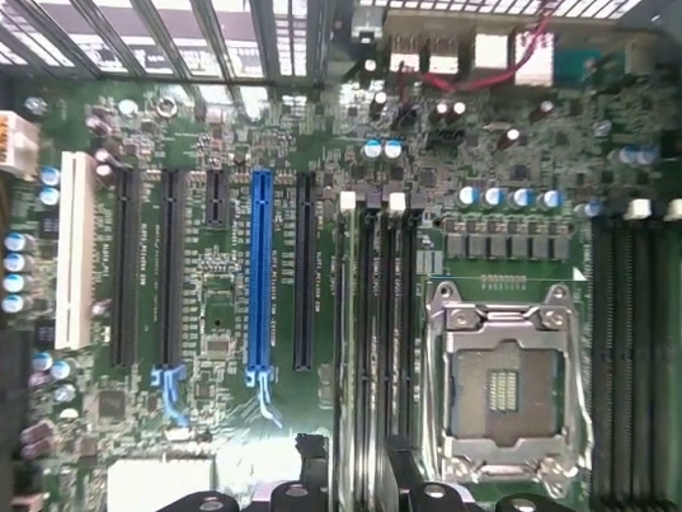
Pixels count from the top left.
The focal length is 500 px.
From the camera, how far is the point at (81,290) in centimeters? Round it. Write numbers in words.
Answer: twenty-two centimetres
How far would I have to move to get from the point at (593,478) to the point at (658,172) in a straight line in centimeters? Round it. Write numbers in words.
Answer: sixteen centimetres
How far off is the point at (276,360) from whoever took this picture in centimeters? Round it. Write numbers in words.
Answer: twenty-four centimetres
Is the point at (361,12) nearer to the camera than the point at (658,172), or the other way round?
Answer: the point at (361,12)
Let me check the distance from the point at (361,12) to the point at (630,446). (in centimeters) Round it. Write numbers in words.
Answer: twenty-four centimetres
